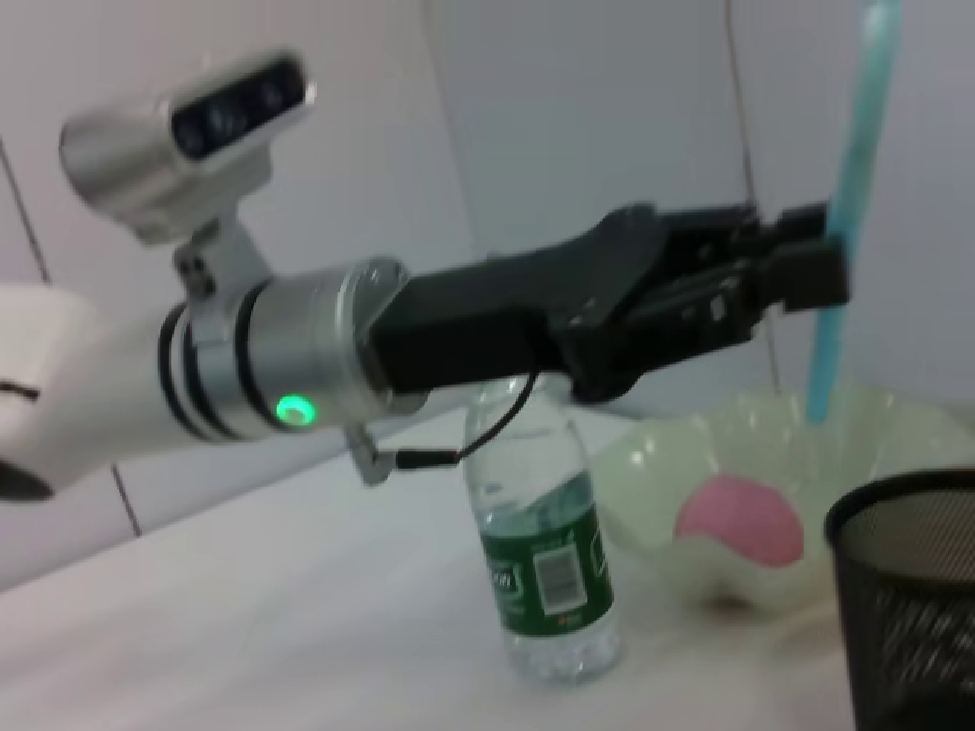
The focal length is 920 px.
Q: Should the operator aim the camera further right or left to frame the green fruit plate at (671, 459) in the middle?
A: right
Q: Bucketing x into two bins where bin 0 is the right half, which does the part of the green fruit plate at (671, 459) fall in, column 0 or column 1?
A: column 0
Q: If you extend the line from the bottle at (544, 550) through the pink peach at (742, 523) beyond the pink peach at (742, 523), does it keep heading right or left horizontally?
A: right
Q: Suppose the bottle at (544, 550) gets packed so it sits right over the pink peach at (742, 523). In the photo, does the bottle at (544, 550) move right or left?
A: right
